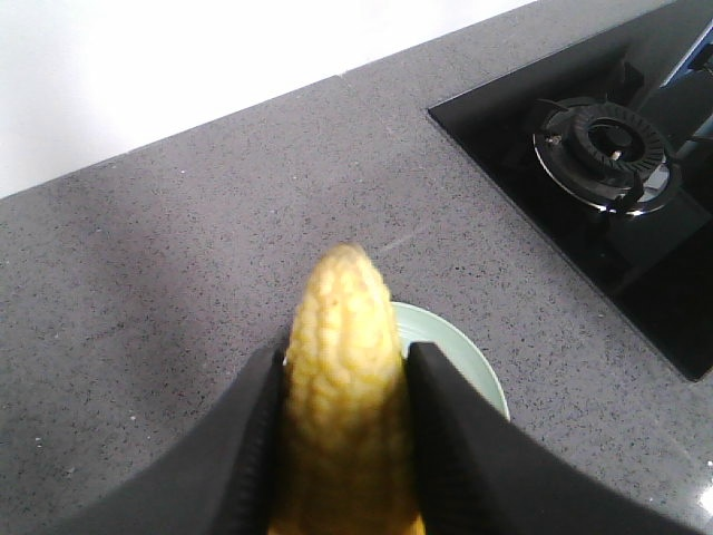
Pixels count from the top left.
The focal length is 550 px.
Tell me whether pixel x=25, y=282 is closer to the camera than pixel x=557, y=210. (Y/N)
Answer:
Y
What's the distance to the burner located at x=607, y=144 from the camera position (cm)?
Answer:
64.0cm
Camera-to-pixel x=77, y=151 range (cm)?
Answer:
54.3cm
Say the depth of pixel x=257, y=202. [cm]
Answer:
57.1cm
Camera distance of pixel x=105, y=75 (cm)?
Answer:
49.8cm
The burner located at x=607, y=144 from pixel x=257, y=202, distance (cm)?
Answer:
40.4cm
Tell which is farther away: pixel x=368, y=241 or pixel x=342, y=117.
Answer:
pixel x=342, y=117
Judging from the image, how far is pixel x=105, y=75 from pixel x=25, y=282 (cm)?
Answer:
19.7cm
